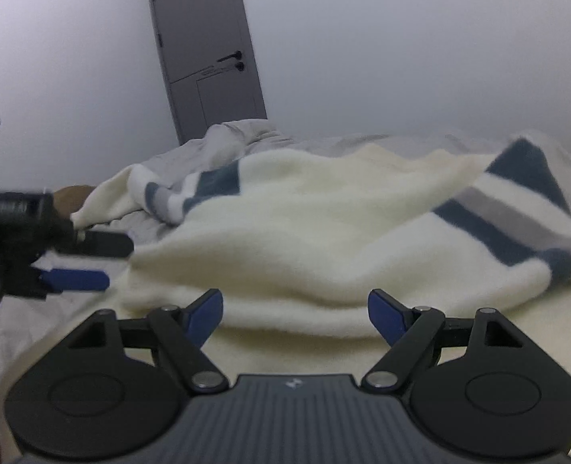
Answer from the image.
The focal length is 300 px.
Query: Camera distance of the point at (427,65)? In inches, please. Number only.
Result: 34.0
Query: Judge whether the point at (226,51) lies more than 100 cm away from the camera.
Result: yep
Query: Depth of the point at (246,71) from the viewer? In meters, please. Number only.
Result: 1.465
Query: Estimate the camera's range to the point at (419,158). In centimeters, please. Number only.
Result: 47.9
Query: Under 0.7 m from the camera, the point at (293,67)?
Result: nope
